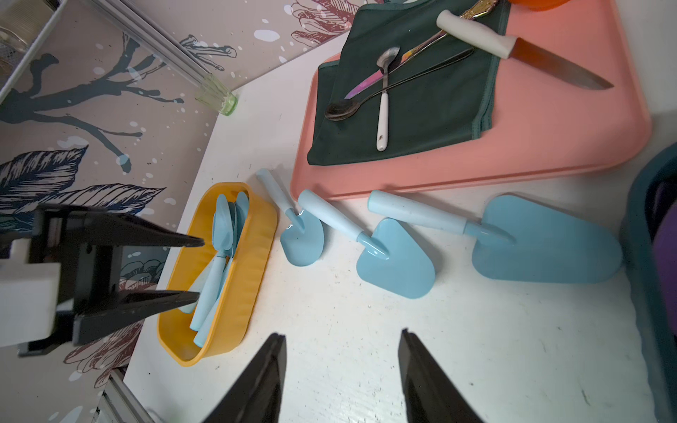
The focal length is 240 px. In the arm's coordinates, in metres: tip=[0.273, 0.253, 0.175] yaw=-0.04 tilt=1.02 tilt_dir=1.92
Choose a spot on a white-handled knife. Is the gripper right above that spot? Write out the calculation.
White-handled knife: pixel (476, 34)
Where the gripper would land: (434, 337)
Error right in the picture ≈ 0.100 m
Error up in the picture ≈ 0.295 m
Picture right, in the arm's axes = (cos(yaw), sin(yaw)) = (cos(-0.04), sin(-0.04)) = (0.999, -0.040)
Picture up, in the arm's axes = (-sin(yaw), cos(yaw)) = (0.040, 0.999)
Move = error right × picture right + error up × picture up = 0.100 × (0.999, -0.040) + 0.295 × (0.040, 0.999) = (0.112, 0.291) m
New position = tip + move = (0.273, 0.253) + (0.112, 0.291) = (0.385, 0.544) m
Distance to move = √(0.112² + 0.291²) = 0.312 m
Lined up (within 0.02 m)? 0.312 ≥ 0.02, so no
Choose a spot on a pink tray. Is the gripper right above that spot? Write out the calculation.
Pink tray: pixel (549, 146)
Where the gripper would land: (434, 337)
Error right in the picture ≈ 0.127 m
Error up in the picture ≈ 0.149 m
Picture right, in the arm's axes = (cos(yaw), sin(yaw)) = (cos(-0.04), sin(-0.04)) = (0.999, -0.040)
Picture up, in the arm's axes = (-sin(yaw), cos(yaw)) = (0.040, 0.999)
Move = error right × picture right + error up × picture up = 0.127 × (0.999, -0.040) + 0.149 × (0.040, 0.999) = (0.133, 0.144) m
New position = tip + move = (0.273, 0.253) + (0.133, 0.144) = (0.406, 0.397) m
Distance to move = √(0.133² + 0.144²) = 0.196 m
Lined up (within 0.02 m)? 0.196 ≥ 0.02, so no
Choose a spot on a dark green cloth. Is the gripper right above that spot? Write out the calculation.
Dark green cloth: pixel (421, 109)
Where the gripper would land: (434, 337)
Error right in the picture ≈ 0.025 m (measured parallel to the ground, though from here the point appears left of the landing spot)
Error up in the picture ≈ 0.241 m
Picture right, in the arm's axes = (cos(yaw), sin(yaw)) = (cos(-0.04), sin(-0.04)) = (0.999, -0.040)
Picture up, in the arm's axes = (-sin(yaw), cos(yaw)) = (0.040, 0.999)
Move = error right × picture right + error up × picture up = 0.025 × (0.999, -0.040) + 0.241 × (0.040, 0.999) = (0.035, 0.240) m
New position = tip + move = (0.273, 0.253) + (0.035, 0.240) = (0.308, 0.493) m
Distance to move = √(0.035² + 0.240²) = 0.243 m
Lined up (within 0.02 m)? 0.243 ≥ 0.02, so no
